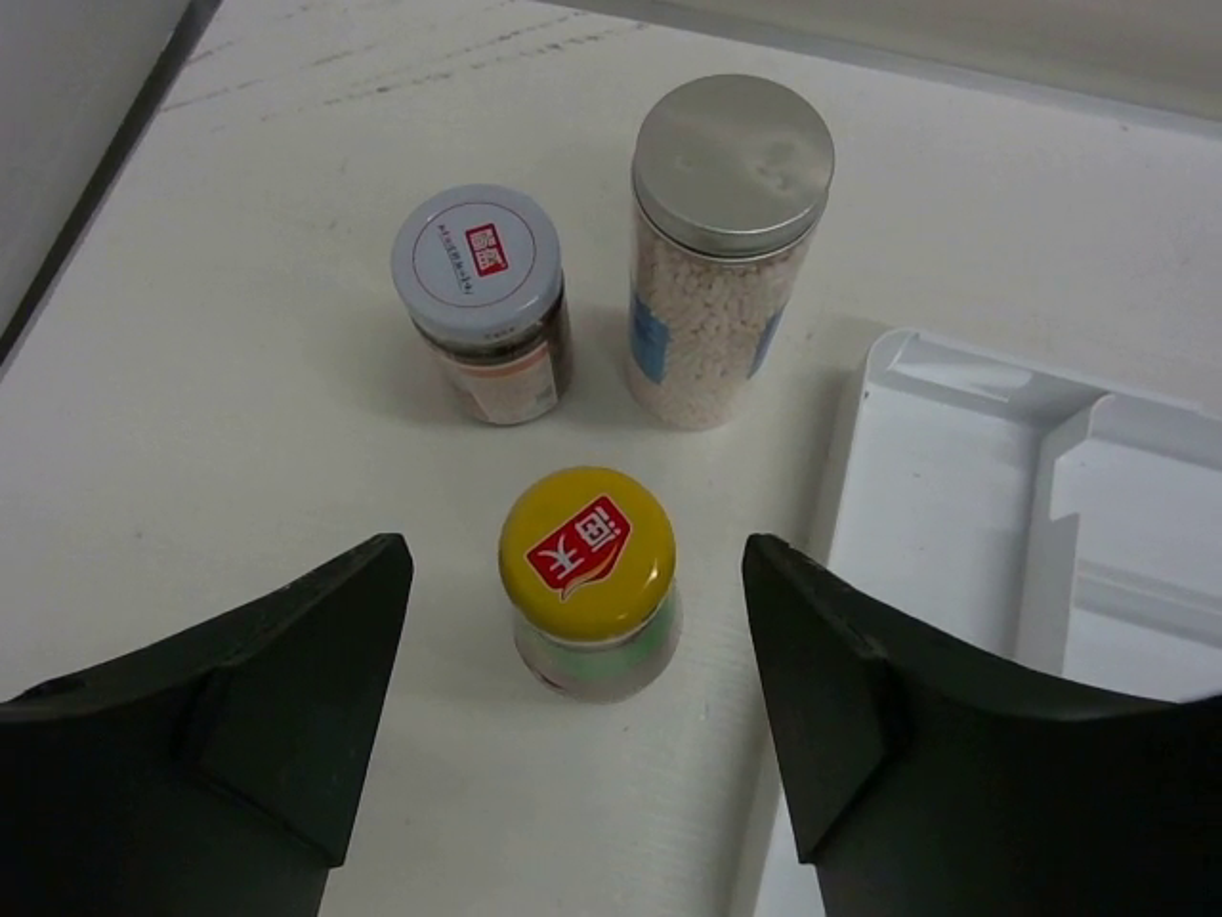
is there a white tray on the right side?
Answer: yes, there is
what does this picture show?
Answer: a black gripper reaching over a white surface with a few lidded jars on it and a white tray off to the right.
Width across the taller metal-lidded spice jar near (726, 268), please. Reply in plain English.
Answer: The taller metal-lidded spice jar near (726, 268) measures 0.05 m across.
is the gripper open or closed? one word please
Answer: open
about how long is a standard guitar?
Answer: a standard guitar is about one metre long.
